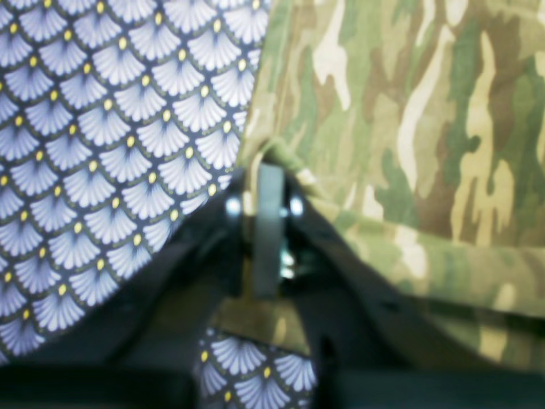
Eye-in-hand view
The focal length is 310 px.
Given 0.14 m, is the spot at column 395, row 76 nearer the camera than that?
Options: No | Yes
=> No
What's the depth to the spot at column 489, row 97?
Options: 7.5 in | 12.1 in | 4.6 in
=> 7.5 in
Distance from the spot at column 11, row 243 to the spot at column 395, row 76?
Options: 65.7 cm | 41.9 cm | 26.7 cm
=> 26.7 cm
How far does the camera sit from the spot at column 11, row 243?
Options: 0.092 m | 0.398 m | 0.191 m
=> 0.191 m
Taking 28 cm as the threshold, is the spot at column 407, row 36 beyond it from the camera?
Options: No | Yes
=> No
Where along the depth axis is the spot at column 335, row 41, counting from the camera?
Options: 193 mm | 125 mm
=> 193 mm
